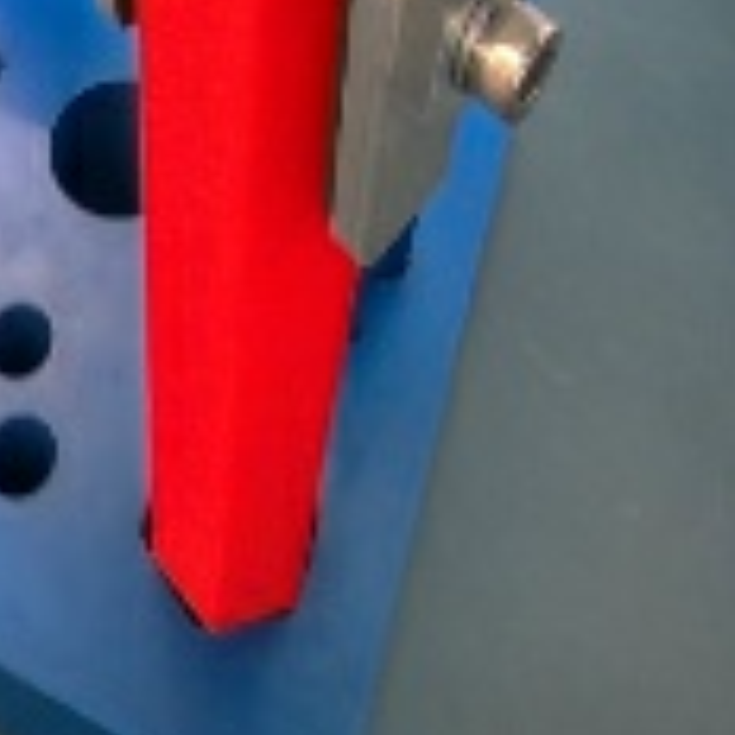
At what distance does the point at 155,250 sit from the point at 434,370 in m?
0.12

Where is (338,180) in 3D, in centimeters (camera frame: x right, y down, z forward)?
(-0.4, -2.0, 14.0)

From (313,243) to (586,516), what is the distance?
18.7 cm

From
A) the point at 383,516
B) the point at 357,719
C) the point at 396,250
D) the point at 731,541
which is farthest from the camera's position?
the point at 731,541

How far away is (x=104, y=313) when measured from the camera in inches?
10.35

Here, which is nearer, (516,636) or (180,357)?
(180,357)

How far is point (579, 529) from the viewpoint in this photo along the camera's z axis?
32.0 cm

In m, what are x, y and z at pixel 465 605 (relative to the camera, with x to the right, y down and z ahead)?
(0.028, 0.052, 0.302)

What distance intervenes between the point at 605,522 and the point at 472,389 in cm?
5.1

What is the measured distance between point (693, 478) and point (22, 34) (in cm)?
23.9

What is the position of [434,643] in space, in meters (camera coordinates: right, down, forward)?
(0.018, 0.059, 0.296)

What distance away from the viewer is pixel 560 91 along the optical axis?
39.9 centimetres

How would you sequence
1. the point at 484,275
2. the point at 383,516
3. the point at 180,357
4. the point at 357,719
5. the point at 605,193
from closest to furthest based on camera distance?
the point at 180,357, the point at 357,719, the point at 383,516, the point at 484,275, the point at 605,193

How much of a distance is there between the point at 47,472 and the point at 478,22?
0.594 feet

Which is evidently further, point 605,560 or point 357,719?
point 605,560

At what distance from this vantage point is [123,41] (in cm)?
30.7

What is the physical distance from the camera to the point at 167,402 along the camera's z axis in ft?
0.64

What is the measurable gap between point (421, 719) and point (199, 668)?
8.1 cm

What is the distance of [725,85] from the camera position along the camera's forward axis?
1.362ft

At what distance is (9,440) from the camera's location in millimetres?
250

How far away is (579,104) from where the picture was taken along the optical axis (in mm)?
398

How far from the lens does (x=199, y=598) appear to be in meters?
0.22
